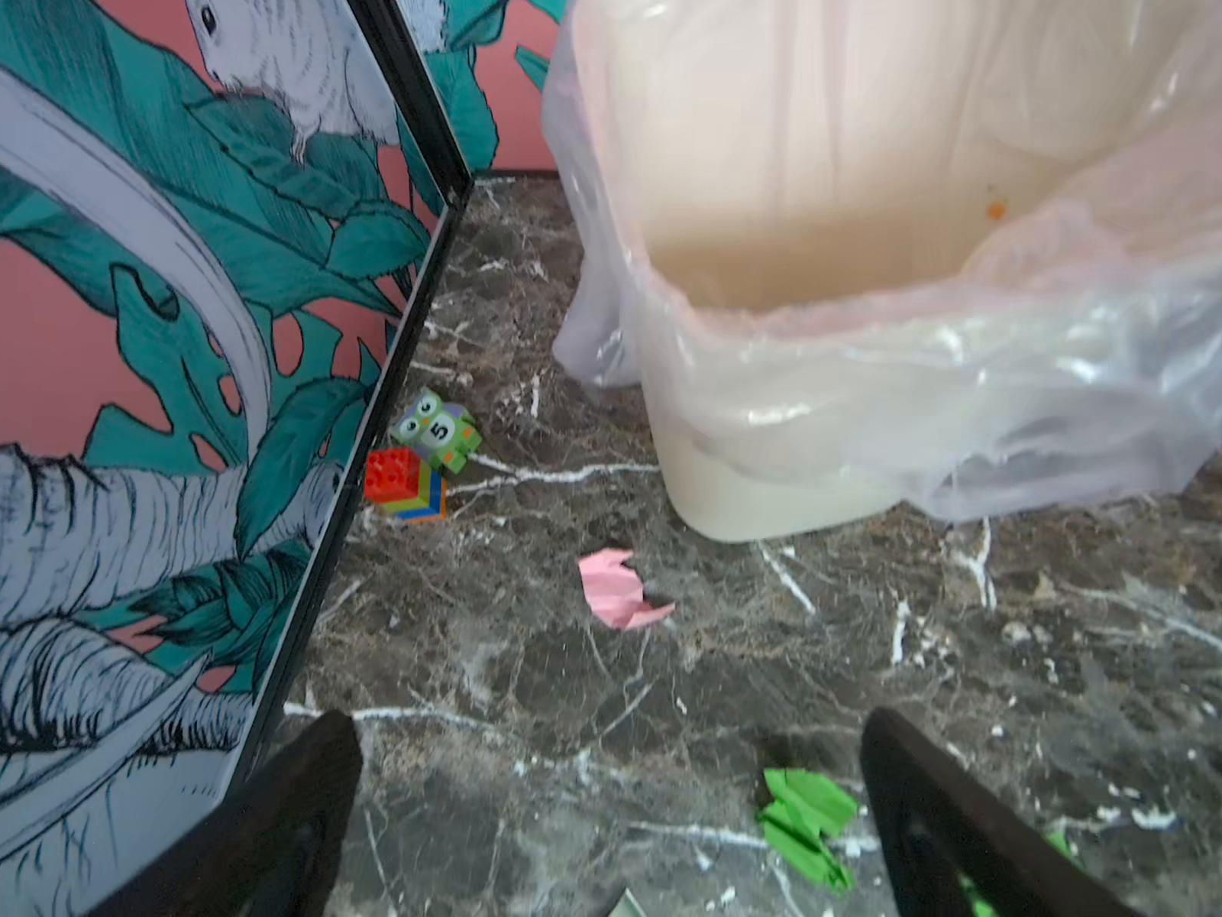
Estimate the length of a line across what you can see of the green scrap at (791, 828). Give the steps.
Physical span ~ 4.2 cm
Opposite edges: (762, 827), (842, 831)
Apparent span = sqrt((842 - 762)**2 + (831 - 827)**2) = 80 px
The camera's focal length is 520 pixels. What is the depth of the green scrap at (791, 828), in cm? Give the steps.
Distance from the camera = focal length * physical span / apparent span = 520 * 4.2 / 80 = 27.3 cm
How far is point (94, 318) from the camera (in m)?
0.292
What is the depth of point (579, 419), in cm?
44.2
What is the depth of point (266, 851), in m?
0.071
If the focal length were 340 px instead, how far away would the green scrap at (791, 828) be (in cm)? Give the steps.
Distance from the camera = focal length * physical span / apparent span = 340 * 4.2 / 80 = 17.9 cm
